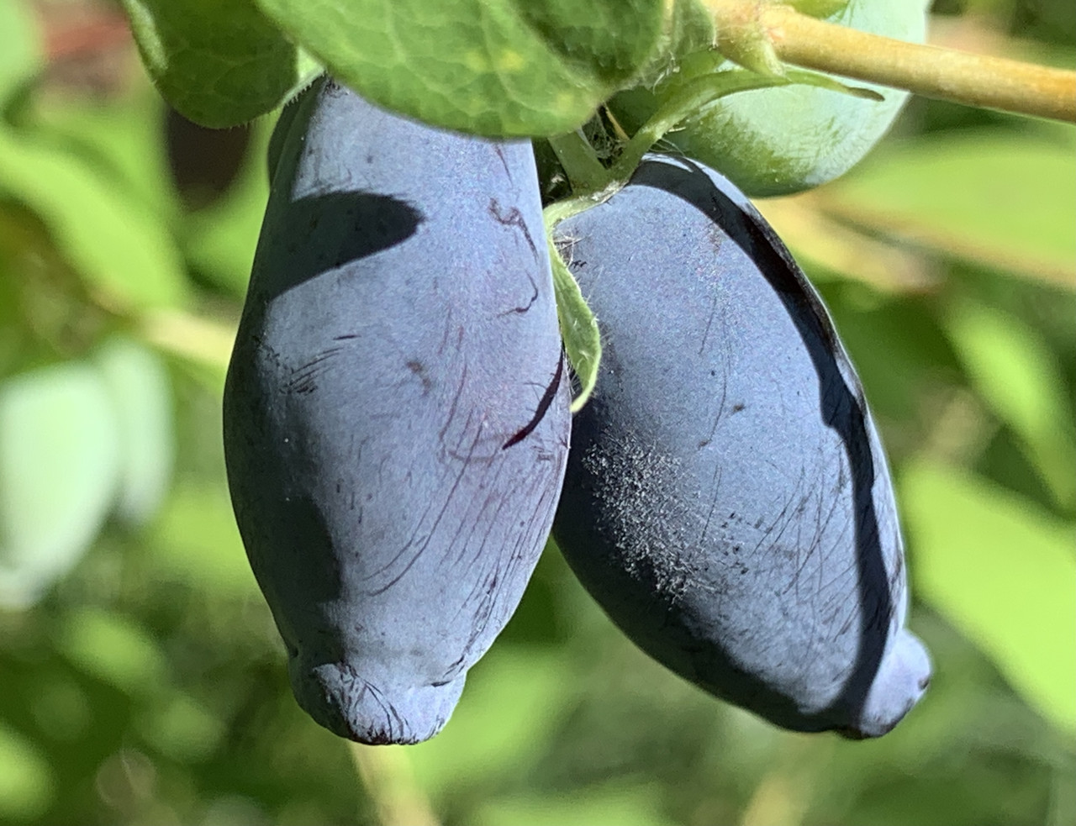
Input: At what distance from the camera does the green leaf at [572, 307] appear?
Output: 0.062 meters
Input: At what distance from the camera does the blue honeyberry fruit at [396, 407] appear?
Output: 0.057 meters
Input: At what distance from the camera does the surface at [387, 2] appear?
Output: 0.054 meters
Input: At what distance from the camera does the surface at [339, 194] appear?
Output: 0.058 meters
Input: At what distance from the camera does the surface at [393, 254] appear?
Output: 0.058 meters
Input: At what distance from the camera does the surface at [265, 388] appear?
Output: 0.058 meters
